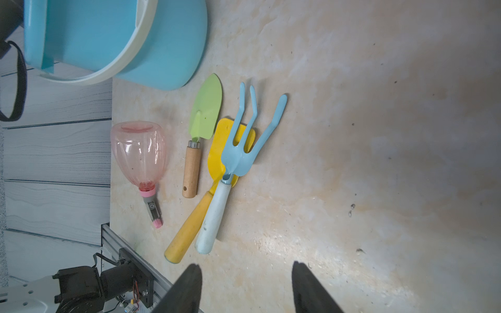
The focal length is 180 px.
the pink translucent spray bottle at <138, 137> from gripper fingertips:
11 inches
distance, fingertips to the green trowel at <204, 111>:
9 inches
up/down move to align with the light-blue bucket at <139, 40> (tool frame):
up: 5 inches
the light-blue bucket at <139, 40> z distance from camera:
8 inches
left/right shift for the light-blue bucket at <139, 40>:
left: 5 inches
